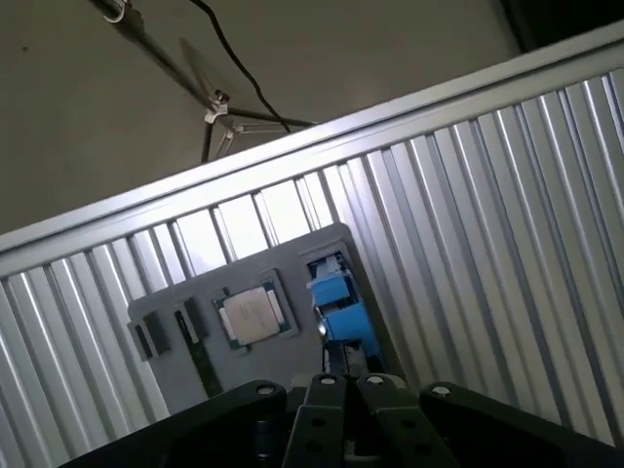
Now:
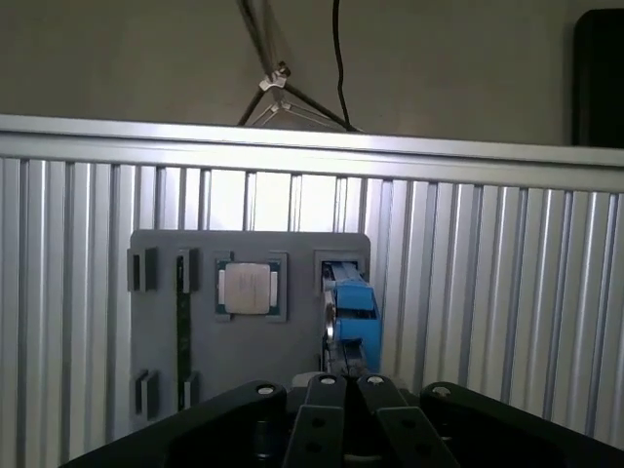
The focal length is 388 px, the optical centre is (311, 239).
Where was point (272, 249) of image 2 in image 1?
[260, 270]
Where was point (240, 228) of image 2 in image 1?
[224, 262]
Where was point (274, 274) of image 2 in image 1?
[271, 293]
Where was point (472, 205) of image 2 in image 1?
[430, 154]
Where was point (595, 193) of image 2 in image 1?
[541, 96]
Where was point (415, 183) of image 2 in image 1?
[369, 156]
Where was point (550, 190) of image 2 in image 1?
[498, 111]
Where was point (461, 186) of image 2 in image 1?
[413, 141]
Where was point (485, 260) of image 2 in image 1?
[463, 201]
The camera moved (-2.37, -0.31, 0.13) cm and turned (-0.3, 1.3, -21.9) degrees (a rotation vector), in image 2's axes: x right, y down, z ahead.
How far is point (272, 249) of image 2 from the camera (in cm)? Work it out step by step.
Same point in image 1: (260, 270)
Lens distortion: small
Without the rotation = (260, 270) rotated by (0.3, -1.3, 21.9) degrees = (244, 245)
Disparity in x = 244 - 272 = -28 px
Pixels from centre = 244 - 311 = -67 px
Depth = (focal length * move right - pixels from centre * move ahead) / disparity = (388 * (-2.37) - (-67) * 0.13) / (-28) = (-919.56 - (-8.71)) / (-28) = -910.85 / (-28) = 32.5 cm
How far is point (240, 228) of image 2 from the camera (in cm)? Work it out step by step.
Same point in image 1: (224, 262)
Lens distortion: small
Without the rotation = (224, 262) rotated by (0.3, -1.3, 21.9) degrees = (213, 224)
Disparity in x = 213 - 240 = -27 px
Pixels from centre = 213 - 311 = -98 px
Depth = (focal length * move right - pixels from centre * move ahead) / disparity = (388 * (-2.37) - (-98) * 0.13) / (-27) = (-919.56 - (-12.74)) / (-27) = -906.82 / (-27) = 33.6 cm
